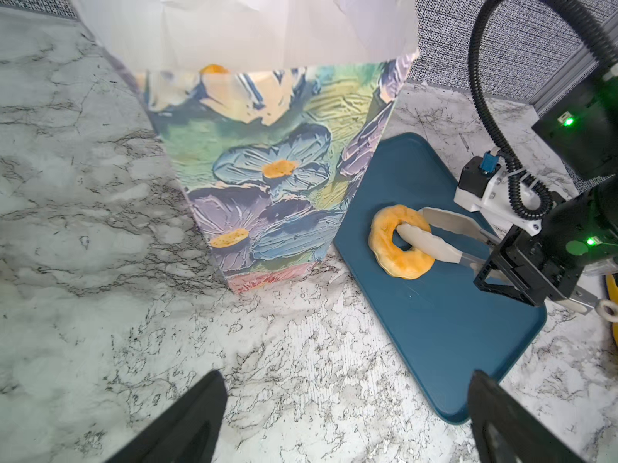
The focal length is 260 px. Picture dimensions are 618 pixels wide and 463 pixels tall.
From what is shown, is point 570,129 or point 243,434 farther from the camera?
point 243,434

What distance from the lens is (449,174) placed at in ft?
1.468

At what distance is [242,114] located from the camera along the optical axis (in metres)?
0.103

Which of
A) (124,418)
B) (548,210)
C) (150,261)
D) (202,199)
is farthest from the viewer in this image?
(150,261)

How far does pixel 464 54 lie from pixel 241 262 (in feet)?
2.133

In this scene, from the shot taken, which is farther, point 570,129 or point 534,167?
point 534,167

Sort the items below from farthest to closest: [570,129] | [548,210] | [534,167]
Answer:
[534,167] > [548,210] > [570,129]

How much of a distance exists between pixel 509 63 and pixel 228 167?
0.766 m

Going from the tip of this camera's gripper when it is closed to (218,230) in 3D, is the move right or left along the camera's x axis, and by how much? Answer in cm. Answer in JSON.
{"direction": "left", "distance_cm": 6.8}

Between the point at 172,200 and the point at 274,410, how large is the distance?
0.870 ft

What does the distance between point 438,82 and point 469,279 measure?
0.453 meters

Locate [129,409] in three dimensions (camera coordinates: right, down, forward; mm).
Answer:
(-167, 158, 268)

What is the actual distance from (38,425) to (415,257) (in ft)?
1.335

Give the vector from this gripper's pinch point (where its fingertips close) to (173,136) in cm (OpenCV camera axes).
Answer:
(-6.1, -8.6, 1.2)

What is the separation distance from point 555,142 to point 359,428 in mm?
321

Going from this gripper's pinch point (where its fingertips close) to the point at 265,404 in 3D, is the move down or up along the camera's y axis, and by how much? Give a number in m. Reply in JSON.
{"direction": "down", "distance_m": 0.121}

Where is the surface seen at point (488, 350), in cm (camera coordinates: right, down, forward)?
(25.6, 15.9, 33.3)

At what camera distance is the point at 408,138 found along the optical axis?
473 mm

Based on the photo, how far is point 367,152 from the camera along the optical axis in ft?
0.516

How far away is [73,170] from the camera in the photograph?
354 millimetres

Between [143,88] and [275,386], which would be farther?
[275,386]

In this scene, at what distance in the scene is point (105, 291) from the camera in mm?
306

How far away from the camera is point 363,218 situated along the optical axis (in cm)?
38.4

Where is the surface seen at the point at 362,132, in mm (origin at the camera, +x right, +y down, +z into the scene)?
(30, -50, 139)

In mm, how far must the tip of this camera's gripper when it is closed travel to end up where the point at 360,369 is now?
245

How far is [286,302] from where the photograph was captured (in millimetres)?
326

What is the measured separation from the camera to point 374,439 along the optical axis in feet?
0.917
